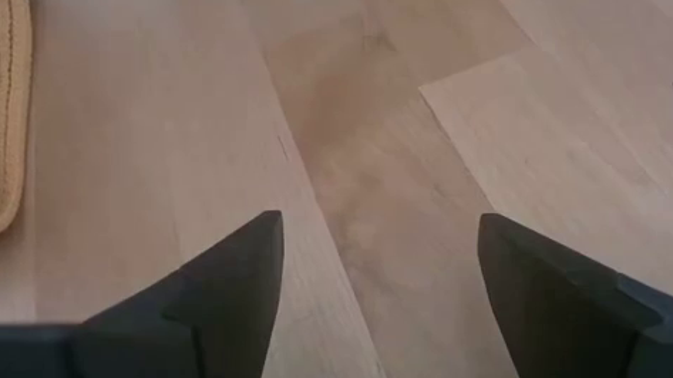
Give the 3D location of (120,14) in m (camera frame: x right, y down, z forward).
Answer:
(-0.099, -0.080, 0.207)

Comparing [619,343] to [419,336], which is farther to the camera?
[419,336]

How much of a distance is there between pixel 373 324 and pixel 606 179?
0.273 feet

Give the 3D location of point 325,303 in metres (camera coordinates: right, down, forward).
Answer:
(-0.003, 0.032, 0.131)

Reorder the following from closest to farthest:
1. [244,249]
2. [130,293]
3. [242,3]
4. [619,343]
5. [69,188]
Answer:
[619,343], [244,249], [130,293], [69,188], [242,3]

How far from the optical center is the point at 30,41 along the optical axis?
199 millimetres

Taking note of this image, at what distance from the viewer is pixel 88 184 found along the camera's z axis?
162 mm

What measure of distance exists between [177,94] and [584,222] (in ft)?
0.490

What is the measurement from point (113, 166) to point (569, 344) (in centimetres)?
15.3

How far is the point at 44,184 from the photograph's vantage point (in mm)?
165

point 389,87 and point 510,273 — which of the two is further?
point 389,87

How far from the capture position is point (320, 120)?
0.163m

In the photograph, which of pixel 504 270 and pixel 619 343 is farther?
pixel 504 270

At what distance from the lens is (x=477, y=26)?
0.574 feet

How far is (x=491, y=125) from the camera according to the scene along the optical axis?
0.152 metres

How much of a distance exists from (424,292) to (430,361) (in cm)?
1.8

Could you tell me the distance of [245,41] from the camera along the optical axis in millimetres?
188

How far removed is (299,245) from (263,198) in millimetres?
21

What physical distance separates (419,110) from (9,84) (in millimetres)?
160

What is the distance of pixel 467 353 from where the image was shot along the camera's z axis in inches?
4.70

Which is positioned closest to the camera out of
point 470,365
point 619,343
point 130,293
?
point 619,343

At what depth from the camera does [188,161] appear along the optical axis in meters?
0.161

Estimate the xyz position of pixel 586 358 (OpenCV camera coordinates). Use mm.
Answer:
(36, 25, 66)
